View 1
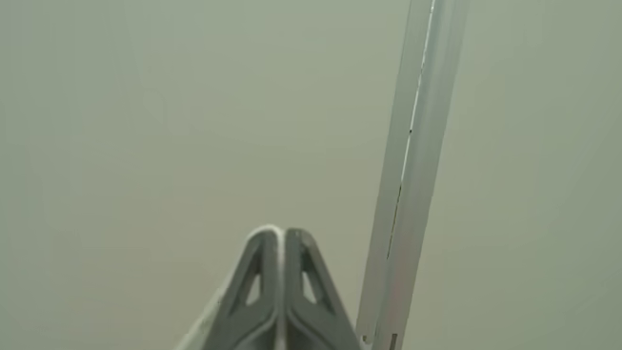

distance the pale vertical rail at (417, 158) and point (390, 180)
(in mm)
I'd say 44 millimeters.
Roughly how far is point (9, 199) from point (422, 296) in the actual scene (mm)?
I'd say 507 millimeters.
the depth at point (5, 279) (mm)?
I'd estimate 435 millimeters.
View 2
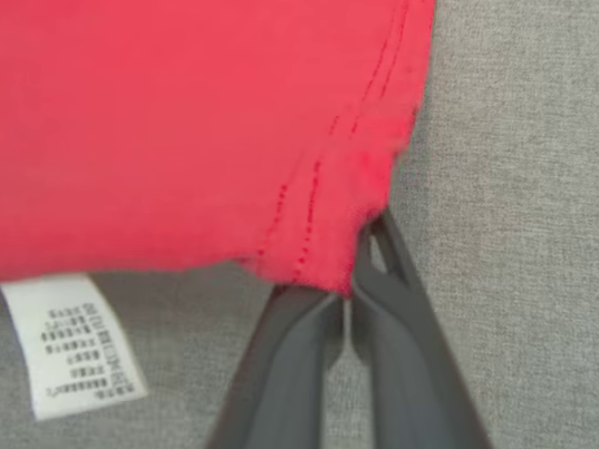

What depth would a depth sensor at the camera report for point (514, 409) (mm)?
Maybe 184 millimeters.
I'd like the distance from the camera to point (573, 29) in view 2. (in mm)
Depth: 216 millimeters.
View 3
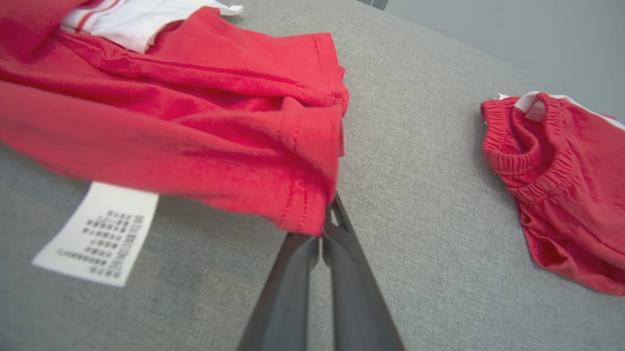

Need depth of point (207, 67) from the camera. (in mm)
I'd estimate 171 millimeters.
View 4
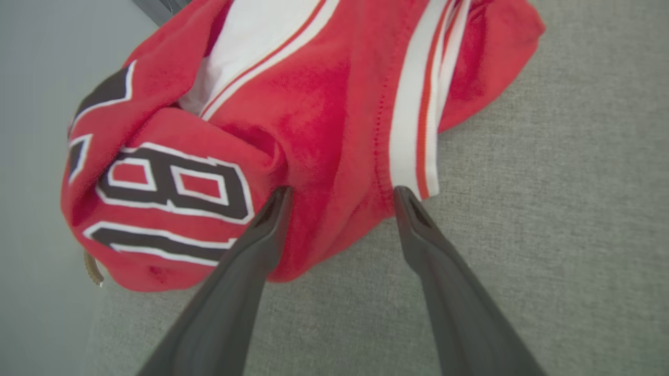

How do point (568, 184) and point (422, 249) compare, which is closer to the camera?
I'd say point (422, 249).
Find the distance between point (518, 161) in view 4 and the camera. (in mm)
Close to 113 millimeters.
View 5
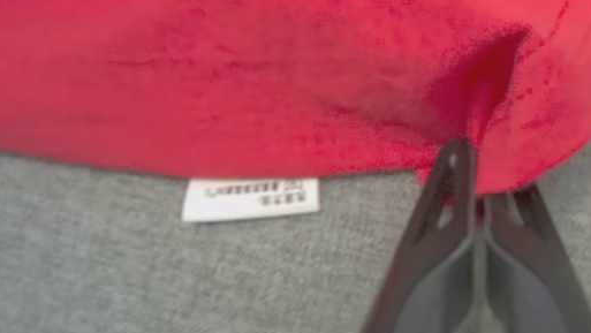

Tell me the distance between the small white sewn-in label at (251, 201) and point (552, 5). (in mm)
It comes to 67 millimeters.
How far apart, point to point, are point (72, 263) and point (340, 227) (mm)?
It's about 56 millimeters.
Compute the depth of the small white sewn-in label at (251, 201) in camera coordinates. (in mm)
I'd say 115 millimeters.
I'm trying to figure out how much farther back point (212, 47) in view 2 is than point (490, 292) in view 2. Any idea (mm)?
Just about 39 millimeters.
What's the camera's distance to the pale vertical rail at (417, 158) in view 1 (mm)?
The pale vertical rail at (417, 158) in view 1 sits about 595 millimeters away.
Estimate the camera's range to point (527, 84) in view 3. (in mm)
Its depth is about 312 millimeters.
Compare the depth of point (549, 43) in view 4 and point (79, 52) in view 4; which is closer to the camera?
Point (549, 43) in view 4 is closest.
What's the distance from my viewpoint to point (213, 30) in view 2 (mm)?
236 millimeters.
